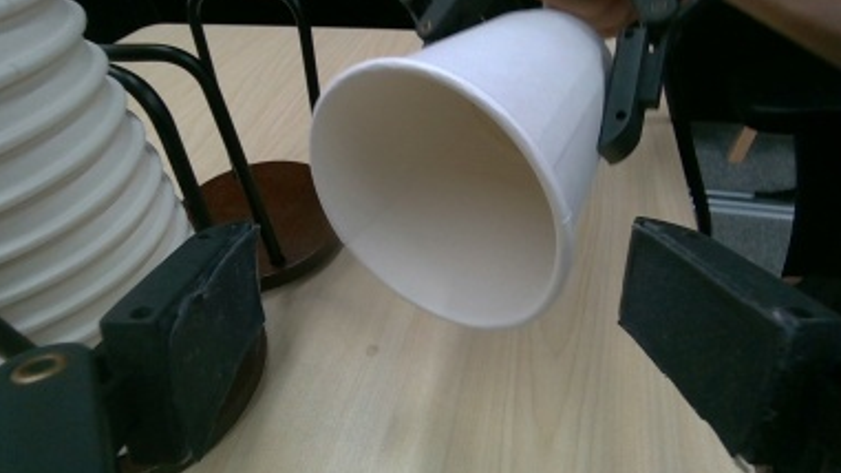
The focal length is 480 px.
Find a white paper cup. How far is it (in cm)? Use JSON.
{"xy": [460, 239], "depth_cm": 17.3}
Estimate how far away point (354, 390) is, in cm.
20.8
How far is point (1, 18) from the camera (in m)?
0.103
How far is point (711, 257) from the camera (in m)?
0.069
